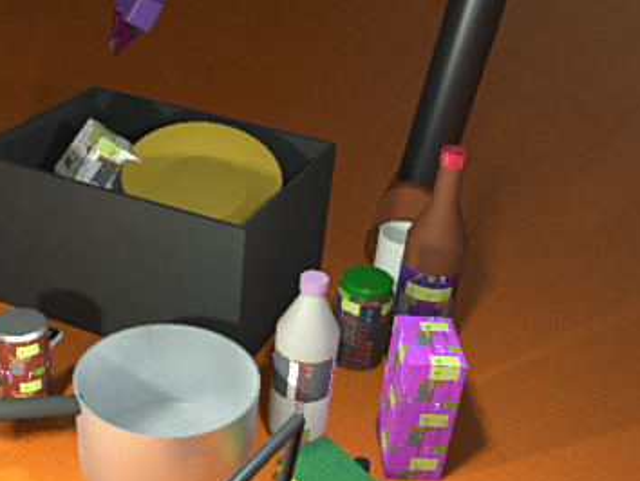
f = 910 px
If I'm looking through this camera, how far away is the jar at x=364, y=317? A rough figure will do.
approx. 115 centimetres
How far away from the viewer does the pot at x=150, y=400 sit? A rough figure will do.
approx. 108 centimetres
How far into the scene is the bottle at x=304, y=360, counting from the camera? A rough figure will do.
approx. 98 centimetres
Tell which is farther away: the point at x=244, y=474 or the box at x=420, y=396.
the box at x=420, y=396
